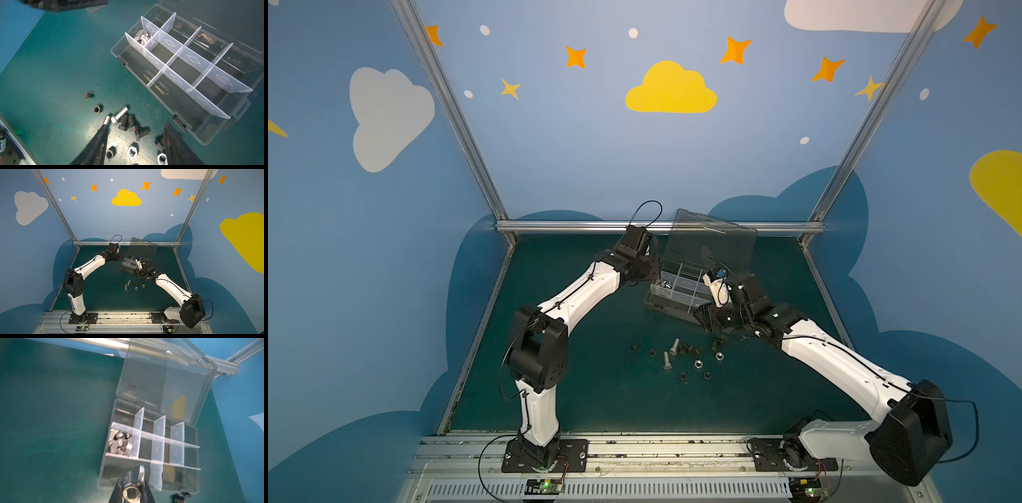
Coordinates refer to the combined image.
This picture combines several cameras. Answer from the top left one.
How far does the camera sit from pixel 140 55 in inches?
11.74

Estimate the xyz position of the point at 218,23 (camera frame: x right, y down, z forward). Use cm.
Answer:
(25.5, -15.3, 27.0)

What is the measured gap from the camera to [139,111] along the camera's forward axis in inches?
10.02

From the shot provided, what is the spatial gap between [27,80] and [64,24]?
27.3 cm

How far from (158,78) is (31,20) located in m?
0.658

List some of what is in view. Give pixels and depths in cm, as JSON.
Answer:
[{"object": "green mat", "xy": [56, 64], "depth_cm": 36.6}]

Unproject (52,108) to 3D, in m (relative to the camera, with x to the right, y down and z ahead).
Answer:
(-0.269, 0.092, 0.316)

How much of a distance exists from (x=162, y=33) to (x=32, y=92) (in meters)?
0.503

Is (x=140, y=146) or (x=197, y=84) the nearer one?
(x=197, y=84)

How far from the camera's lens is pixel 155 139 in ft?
0.750

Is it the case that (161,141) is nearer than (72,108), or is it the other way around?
(161,141)

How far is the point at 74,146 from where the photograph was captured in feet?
0.874

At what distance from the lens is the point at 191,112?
22.8 cm

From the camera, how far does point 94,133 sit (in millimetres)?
264

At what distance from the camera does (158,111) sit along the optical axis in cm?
24.4

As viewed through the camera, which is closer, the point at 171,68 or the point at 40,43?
the point at 171,68

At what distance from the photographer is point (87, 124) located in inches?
10.86

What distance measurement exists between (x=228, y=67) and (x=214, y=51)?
51 mm
